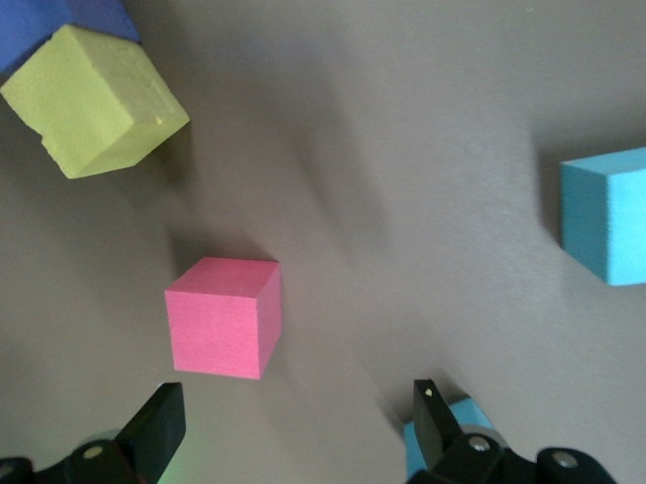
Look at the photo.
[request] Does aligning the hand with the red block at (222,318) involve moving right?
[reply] No.
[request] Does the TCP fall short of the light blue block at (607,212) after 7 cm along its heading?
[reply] No.
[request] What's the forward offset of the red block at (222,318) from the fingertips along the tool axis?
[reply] About 79 mm, forward only.
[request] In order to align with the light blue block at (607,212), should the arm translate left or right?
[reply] The answer is right.
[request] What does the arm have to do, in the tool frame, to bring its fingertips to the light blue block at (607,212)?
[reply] You'd move 151 mm to the right, 72 mm up and 35 mm forward.
